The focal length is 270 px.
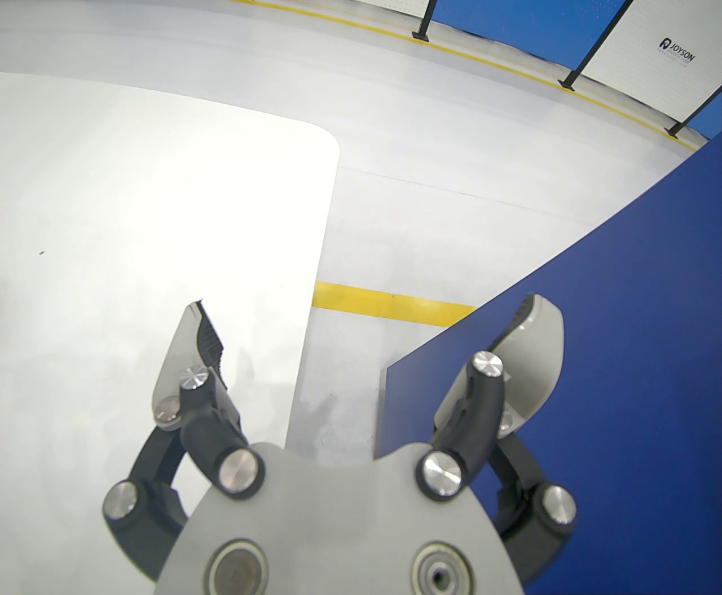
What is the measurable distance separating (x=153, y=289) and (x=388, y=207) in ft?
3.824

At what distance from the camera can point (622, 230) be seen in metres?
0.189

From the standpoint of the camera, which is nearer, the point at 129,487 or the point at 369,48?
the point at 129,487

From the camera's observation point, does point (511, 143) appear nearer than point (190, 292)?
No

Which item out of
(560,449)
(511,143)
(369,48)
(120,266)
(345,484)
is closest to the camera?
(345,484)

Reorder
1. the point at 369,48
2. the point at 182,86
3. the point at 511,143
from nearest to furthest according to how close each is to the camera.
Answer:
1. the point at 182,86
2. the point at 511,143
3. the point at 369,48

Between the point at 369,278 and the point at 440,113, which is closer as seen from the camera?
the point at 369,278

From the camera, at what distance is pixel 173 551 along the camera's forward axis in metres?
0.046

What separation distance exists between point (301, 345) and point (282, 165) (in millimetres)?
213

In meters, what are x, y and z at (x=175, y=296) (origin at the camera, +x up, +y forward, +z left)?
(-0.007, 0.218, 0.144)

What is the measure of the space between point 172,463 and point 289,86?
1970mm

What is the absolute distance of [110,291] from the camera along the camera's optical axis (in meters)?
0.209

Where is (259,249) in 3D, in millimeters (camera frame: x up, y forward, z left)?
(36, 252, 87)

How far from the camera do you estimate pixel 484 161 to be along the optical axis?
154.8 cm

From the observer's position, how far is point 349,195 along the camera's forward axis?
126.1 cm

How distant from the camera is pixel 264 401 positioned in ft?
0.640

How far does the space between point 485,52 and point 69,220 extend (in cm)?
328.6

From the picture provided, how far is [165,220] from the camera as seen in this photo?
248 millimetres

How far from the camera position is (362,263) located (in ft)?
3.617

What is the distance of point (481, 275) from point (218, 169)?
1.136m

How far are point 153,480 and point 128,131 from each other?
1.245ft

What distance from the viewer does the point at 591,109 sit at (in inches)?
87.66

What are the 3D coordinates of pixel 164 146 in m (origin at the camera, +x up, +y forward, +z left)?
(0.158, 0.290, 0.208)
